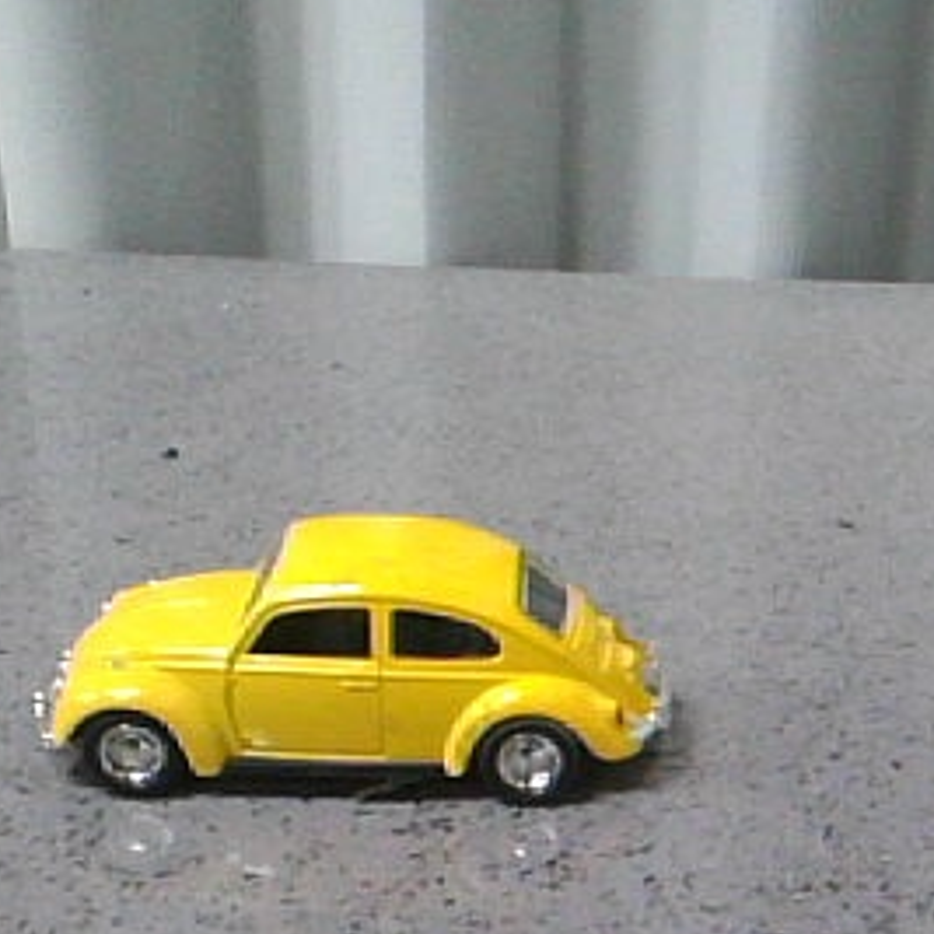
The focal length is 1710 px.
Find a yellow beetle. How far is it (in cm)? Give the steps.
Location: (393, 641)
Opposite edges: (73, 648), (653, 664)
Apparent size = sqrt((653 - 73)^2 + (664 - 648)^2) = 580 px
Real size: about 10.4 cm
Depth = focal length * real size / apparent size = 1710 * 10.4 / 580 = 30.7 cm
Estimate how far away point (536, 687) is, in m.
0.30
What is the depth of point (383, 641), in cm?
29.3
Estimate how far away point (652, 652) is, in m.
0.33
